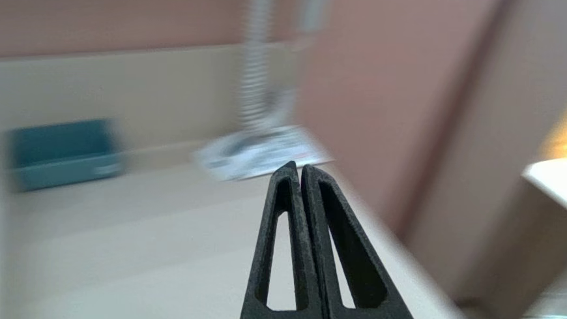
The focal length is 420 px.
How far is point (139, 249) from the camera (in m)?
0.442
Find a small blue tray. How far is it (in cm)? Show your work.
Position in the image: (62, 151)
Edges: (60, 124), (69, 184)
Size in the image = sqrt((69 - 60)**2 + (184 - 124)**2) = 61 px
Real size ~ 7.3 cm
Depth = focal length * real size / size in the image = 420 * 7.3 / 61 = 50.3 cm
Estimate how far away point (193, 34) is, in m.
0.505
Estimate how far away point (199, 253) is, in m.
0.446
